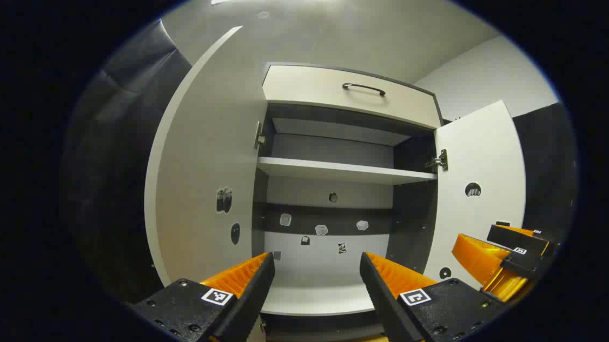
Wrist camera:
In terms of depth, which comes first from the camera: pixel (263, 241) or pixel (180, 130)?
In the depth comparison of pixel (263, 241) and pixel (180, 130), the closer one is pixel (180, 130).
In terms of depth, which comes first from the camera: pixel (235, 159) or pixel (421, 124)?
In the depth comparison of pixel (235, 159) and pixel (421, 124), the closer one is pixel (235, 159).
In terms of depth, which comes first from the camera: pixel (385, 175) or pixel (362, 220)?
In the depth comparison of pixel (385, 175) and pixel (362, 220), the closer one is pixel (385, 175).
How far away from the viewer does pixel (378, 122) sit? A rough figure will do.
Looking through the camera, pixel (378, 122) is about 41 cm away.
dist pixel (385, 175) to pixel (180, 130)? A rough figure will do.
Going straight from pixel (385, 175) to pixel (180, 130) covers 41 cm.
